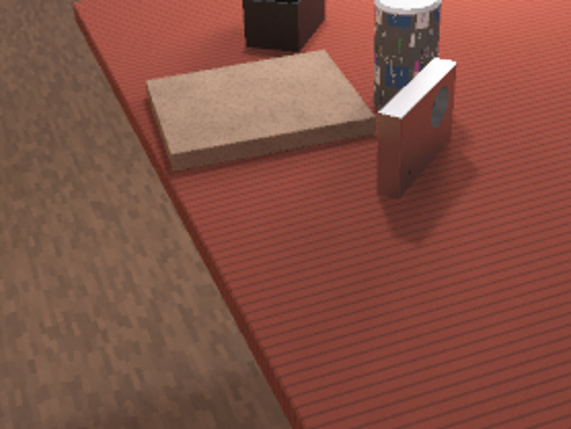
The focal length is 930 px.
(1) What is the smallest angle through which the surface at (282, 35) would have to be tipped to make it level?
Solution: 90°
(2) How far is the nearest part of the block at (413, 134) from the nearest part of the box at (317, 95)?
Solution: 0.051 m
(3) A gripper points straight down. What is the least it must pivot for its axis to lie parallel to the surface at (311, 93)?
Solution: 90°
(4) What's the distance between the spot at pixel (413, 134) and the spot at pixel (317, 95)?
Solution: 0.177 m
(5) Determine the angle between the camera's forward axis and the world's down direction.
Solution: 55°
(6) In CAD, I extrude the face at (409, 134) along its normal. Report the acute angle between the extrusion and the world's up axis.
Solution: 90°
